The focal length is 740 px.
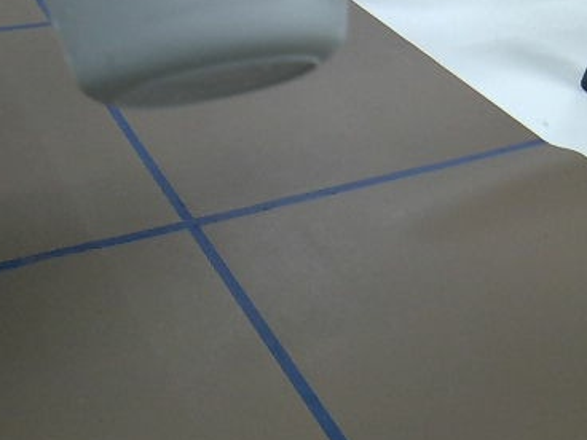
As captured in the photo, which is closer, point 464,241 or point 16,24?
point 464,241

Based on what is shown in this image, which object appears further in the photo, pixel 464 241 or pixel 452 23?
pixel 452 23

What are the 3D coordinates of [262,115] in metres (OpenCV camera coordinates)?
(-0.032, -0.106, 0.761)

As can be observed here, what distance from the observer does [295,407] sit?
473 millimetres

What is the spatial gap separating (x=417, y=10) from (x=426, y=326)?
89.0 centimetres

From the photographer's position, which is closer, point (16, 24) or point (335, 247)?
point (335, 247)

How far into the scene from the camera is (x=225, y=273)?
22.24 inches

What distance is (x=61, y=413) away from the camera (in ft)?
1.445

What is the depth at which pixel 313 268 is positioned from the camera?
0.584 meters

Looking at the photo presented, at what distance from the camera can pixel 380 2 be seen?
1323mm

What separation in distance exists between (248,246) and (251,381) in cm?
14.1

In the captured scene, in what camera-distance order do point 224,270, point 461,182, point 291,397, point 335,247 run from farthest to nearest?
point 461,182 → point 335,247 → point 224,270 → point 291,397

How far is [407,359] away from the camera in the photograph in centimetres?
52.0

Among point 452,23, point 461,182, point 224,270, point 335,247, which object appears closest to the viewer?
point 224,270

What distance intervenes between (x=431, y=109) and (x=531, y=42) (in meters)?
0.534

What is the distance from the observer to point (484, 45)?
122.9cm

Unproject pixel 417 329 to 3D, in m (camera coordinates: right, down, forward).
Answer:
(0.090, 0.080, 0.545)

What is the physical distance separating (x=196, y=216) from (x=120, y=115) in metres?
0.174

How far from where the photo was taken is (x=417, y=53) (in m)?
0.925

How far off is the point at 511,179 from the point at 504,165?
25 mm

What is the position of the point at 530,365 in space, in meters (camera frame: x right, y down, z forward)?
(0.167, 0.104, 0.532)

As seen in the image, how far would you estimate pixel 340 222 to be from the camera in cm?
63.7

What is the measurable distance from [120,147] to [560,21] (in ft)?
3.143
